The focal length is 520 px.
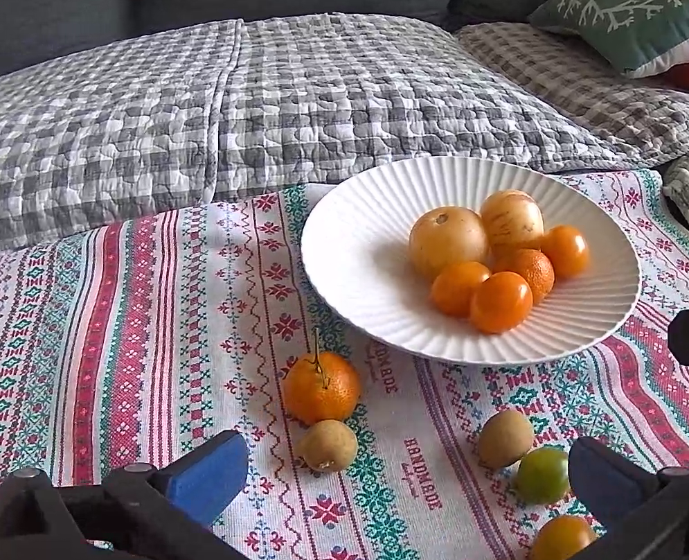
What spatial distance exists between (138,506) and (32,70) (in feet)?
2.887

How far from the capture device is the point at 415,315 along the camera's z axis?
29.2 cm

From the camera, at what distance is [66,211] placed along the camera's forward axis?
1.257 feet

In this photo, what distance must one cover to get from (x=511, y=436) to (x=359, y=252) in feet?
0.512

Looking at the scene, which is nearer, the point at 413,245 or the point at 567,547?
the point at 567,547

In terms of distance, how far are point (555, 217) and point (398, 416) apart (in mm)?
192

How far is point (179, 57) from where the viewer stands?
616 millimetres

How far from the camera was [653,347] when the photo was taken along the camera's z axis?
0.270 metres

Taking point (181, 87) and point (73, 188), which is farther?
point (181, 87)

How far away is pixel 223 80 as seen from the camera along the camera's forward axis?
0.471 m

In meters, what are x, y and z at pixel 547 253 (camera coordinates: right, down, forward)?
(0.123, -0.018, 0.298)

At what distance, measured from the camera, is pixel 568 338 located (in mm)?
251

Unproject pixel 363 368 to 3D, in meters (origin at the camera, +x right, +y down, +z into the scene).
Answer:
(0.010, 0.048, 0.279)

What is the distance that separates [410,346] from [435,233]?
95 mm

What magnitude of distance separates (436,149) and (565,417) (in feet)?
0.846

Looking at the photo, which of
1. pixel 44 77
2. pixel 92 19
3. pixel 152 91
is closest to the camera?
pixel 152 91

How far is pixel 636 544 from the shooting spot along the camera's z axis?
0.061 m

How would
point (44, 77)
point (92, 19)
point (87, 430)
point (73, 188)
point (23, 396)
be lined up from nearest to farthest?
point (87, 430) → point (23, 396) → point (73, 188) → point (44, 77) → point (92, 19)

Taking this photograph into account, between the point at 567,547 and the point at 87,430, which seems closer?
the point at 567,547

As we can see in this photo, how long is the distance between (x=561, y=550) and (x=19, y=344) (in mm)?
345

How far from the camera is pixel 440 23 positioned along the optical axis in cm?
83.0

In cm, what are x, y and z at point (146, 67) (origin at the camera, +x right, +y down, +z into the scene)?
(-25.6, -27.0, 58.3)

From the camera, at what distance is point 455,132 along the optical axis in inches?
17.02
